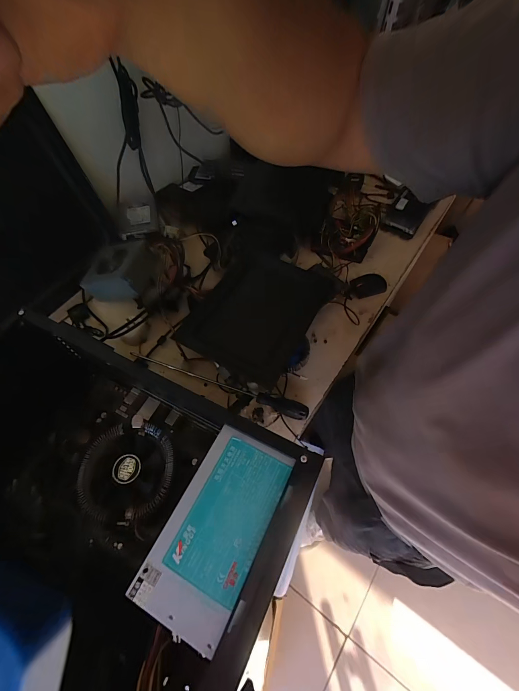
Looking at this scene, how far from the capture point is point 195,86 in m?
0.15

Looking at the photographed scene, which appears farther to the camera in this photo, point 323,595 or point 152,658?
point 323,595

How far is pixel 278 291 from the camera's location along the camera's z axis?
2.206 feet

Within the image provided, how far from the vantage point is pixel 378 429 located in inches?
14.01

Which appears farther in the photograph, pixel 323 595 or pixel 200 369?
pixel 323 595

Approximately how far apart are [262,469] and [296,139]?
26.1 centimetres

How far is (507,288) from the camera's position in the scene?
0.20 m

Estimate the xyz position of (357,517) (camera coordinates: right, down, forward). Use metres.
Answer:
(0.173, 0.304, 0.529)

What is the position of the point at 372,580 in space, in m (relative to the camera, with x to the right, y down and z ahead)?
(0.391, 0.816, 1.041)

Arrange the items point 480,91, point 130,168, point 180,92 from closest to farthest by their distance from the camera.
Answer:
point 180,92 → point 480,91 → point 130,168

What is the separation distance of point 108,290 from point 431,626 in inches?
55.59

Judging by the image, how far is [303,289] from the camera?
27.51 inches

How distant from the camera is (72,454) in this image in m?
0.38

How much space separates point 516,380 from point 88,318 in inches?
29.32

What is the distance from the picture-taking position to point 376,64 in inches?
8.14

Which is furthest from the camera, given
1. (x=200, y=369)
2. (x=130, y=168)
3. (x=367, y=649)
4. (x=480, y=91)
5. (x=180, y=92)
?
(x=367, y=649)

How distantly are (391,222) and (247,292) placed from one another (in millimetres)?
461

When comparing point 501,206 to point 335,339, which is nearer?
point 501,206

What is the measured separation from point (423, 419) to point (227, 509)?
187 mm

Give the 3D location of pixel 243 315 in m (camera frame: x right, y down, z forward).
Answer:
(-0.034, -0.063, 0.635)

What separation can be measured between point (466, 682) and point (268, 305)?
1314mm

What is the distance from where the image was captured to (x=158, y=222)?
770mm

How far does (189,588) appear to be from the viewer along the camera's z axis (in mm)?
202
